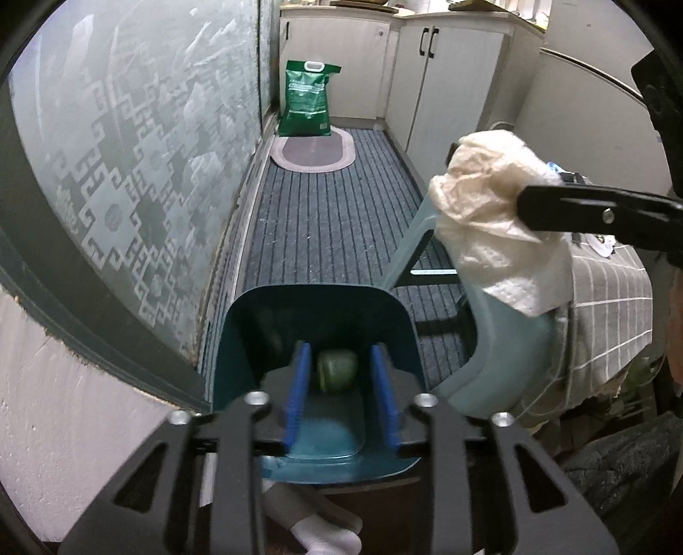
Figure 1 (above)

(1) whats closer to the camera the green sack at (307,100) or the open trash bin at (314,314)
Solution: open trash bin
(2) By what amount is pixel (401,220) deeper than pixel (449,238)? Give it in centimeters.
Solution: 75.7
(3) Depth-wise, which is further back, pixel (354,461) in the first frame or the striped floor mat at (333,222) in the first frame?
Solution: striped floor mat at (333,222) in the first frame
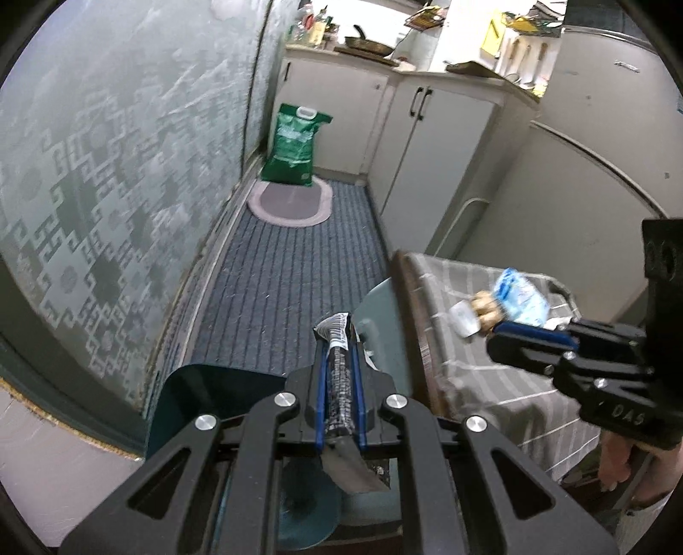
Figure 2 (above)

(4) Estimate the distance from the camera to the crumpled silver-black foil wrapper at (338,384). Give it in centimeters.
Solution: 8.8
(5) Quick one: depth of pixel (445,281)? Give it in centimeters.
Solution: 24.4
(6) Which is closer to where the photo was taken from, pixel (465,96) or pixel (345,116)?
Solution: pixel (465,96)
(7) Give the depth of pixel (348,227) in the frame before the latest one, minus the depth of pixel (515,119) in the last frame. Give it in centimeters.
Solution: 40.1
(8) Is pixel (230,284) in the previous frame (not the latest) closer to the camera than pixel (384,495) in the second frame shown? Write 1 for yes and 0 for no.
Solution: 0
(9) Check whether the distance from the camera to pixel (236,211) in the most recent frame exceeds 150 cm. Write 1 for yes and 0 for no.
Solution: 0
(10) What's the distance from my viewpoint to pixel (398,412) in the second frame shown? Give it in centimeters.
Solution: 7.3
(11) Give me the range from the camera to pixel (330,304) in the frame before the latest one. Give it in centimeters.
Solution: 34.9
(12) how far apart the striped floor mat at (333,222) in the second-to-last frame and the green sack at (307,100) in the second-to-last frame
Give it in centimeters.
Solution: 76.1
